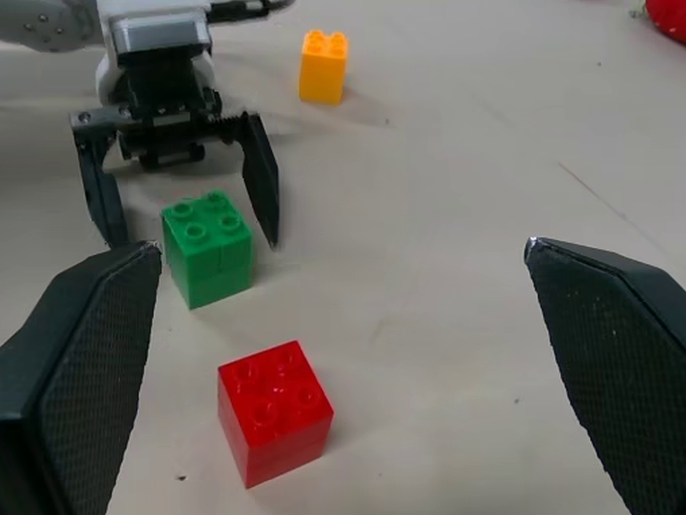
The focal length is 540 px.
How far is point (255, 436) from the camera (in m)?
0.16
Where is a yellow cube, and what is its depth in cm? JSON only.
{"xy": [325, 51], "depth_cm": 34.7}
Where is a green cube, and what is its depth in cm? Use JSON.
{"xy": [206, 233], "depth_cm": 21.5}
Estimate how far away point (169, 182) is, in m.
0.29
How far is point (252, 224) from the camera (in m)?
0.27
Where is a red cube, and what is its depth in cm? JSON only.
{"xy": [275, 407], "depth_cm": 16.5}
